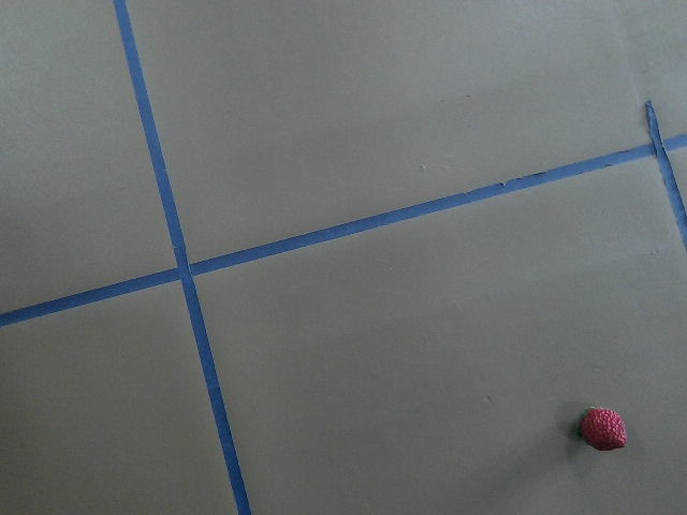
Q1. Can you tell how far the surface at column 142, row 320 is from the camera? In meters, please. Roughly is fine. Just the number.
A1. 0.39

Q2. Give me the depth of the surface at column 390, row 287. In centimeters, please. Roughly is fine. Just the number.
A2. 40

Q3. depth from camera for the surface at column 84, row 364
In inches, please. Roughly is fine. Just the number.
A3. 15

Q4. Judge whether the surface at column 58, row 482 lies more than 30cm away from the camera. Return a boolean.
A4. True

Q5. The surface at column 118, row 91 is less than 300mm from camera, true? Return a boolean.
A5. False

